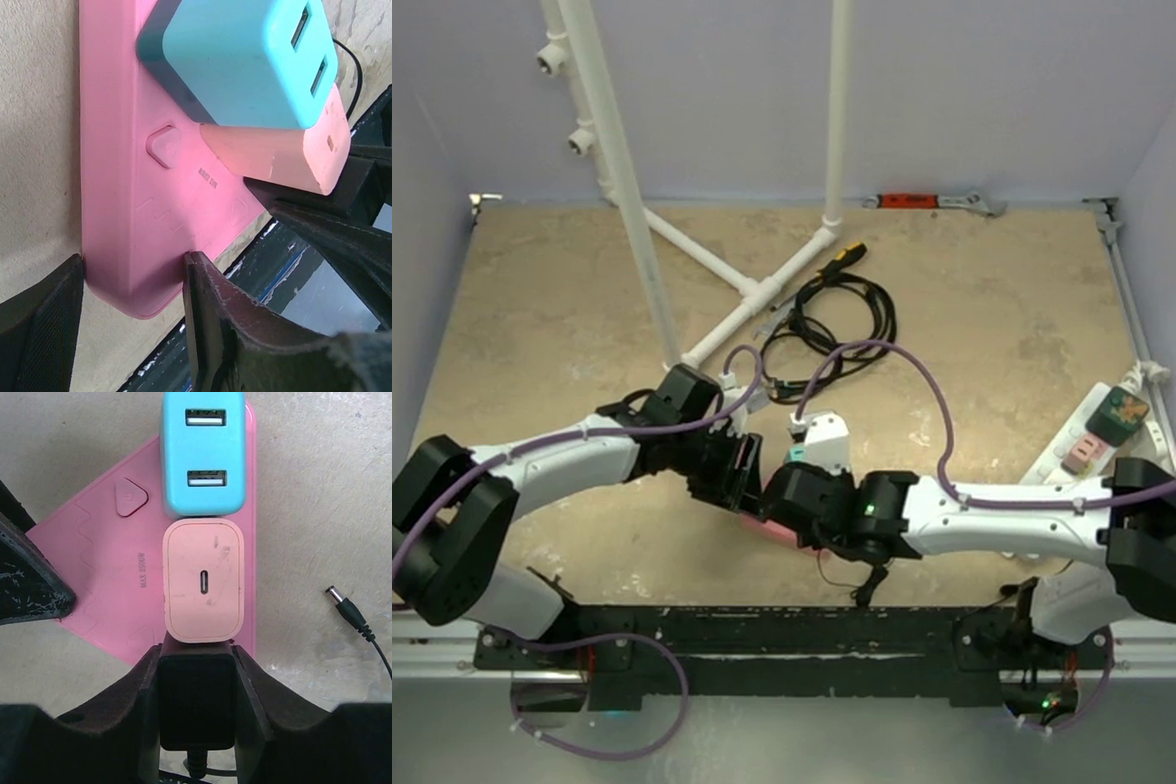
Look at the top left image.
Euclidean distance to the strip located at column 133, row 163 from fingertips:
4.9 cm
